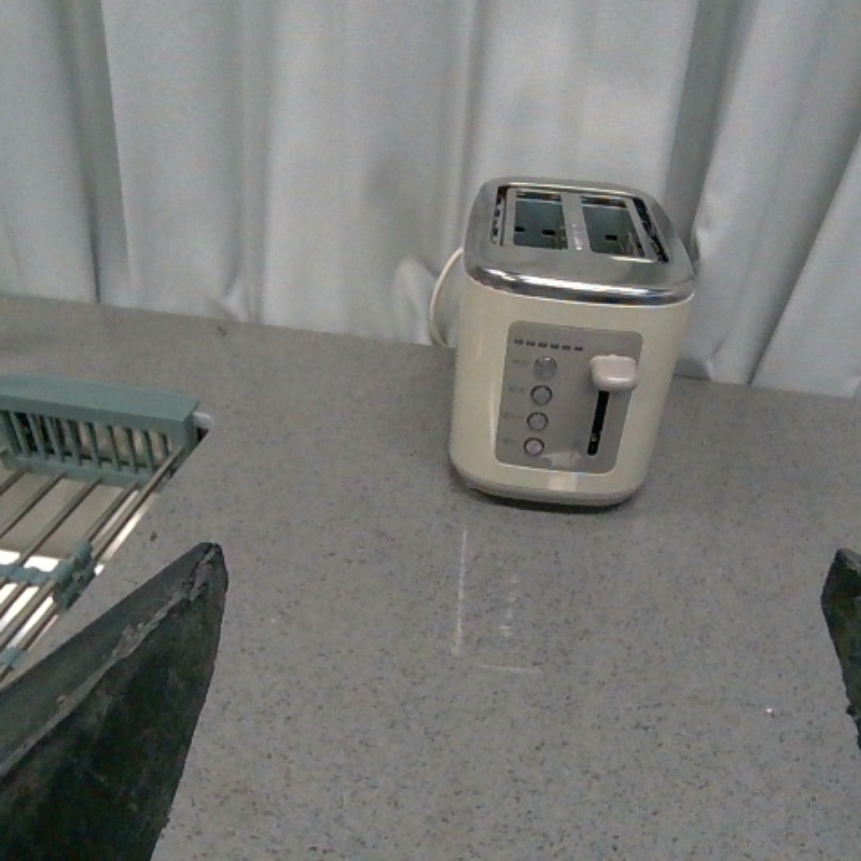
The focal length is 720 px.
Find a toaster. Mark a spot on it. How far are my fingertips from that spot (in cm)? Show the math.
Where the fingertips would meet: at (524, 568), depth ≈ 10.2 cm
Toaster: at (579, 286), depth ≈ 43.4 cm
Ahead = object depth - fingertip depth = 43.4 - 10.2 = 33.2 cm
Right of the fingertips ≈ 6.7 cm
Down from the fingertips ≈ -10.9 cm
Straight-line distance = √(ahead² + right² + down²) = √(33.2² + 6.7² + (-10.9)²) = 35.6 cm
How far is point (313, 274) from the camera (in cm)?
74.3
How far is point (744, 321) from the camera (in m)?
0.696
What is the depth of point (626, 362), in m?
0.449
